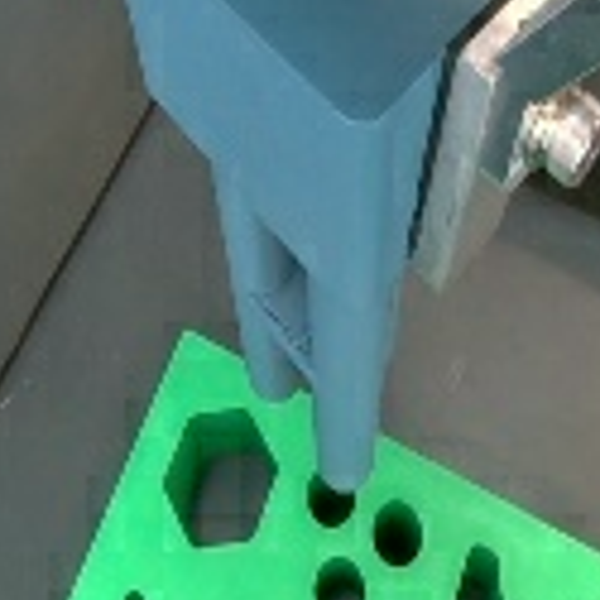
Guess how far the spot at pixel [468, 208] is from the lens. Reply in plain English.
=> Looking through the camera, the spot at pixel [468, 208] is about 14.0 centimetres away.
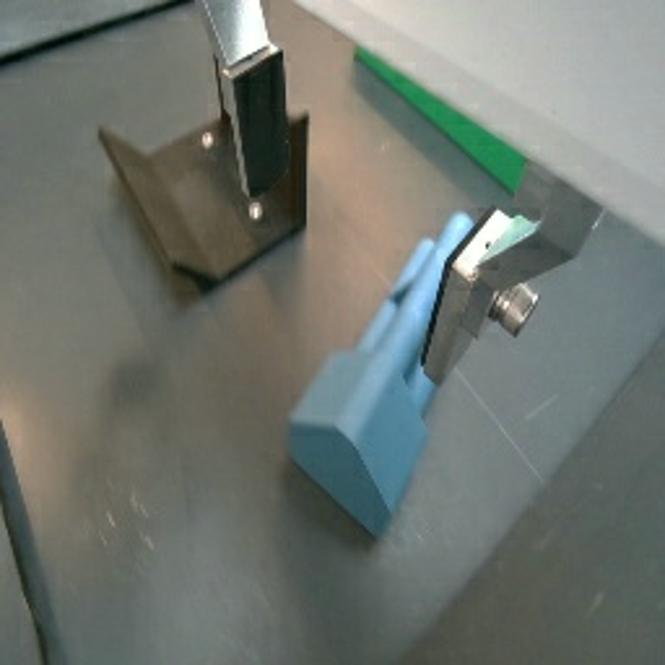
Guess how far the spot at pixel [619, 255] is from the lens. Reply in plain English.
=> Looking through the camera, the spot at pixel [619, 255] is about 32.1 centimetres away.
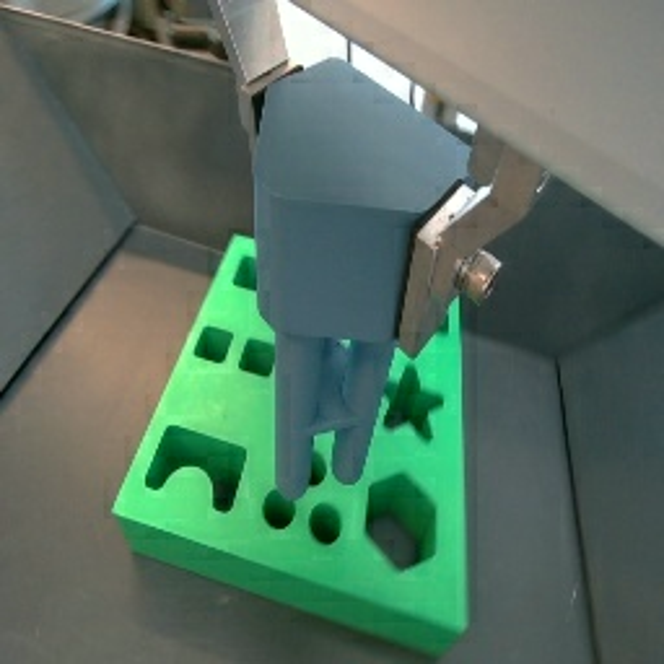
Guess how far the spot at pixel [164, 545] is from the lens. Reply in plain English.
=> Looking through the camera, the spot at pixel [164, 545] is about 27.2 centimetres away.
